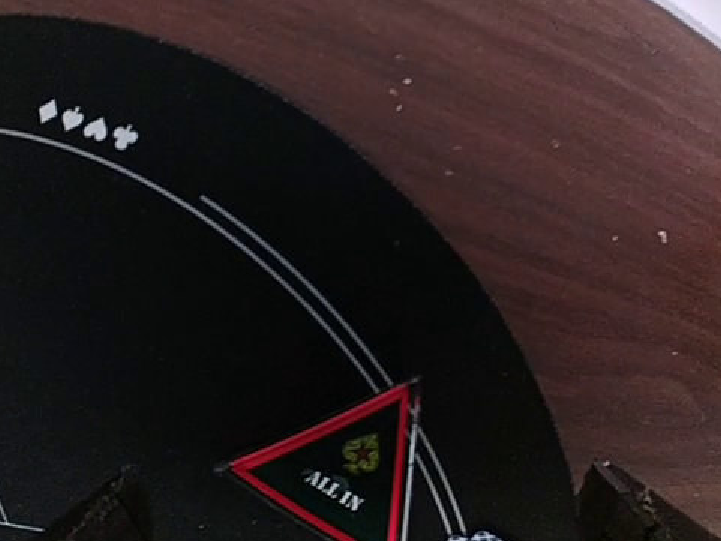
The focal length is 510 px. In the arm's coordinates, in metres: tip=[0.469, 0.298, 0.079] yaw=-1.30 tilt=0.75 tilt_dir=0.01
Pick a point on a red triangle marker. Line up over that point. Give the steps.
Red triangle marker: pixel (342, 474)
Spot straight below the gripper: (326, 468)
Error right in the image: about 0.005 m
Error up in the image: about -0.002 m
Image right, in the arm's axes = (cos(yaw), sin(yaw)) = (cos(-1.30), sin(-1.30)) = (0.267, -0.964)
Image up, in the arm's axes = (-sin(yaw), cos(yaw)) = (0.964, 0.267)
Move = error right * image right + error up * image up = 0.005 * (0.267, -0.964) + (-0.002) * (0.964, 0.267) = (-0.001, -0.005) m
Target = tip + move = (0.469, 0.298) + (-0.001, -0.005) = (0.468, 0.293) m
Distance to move = sqrt((-0.001)^2 + (-0.005)^2) = 0.005 m
Already lined up (within 0.02 m)? 0.005 < 0.02, so yes
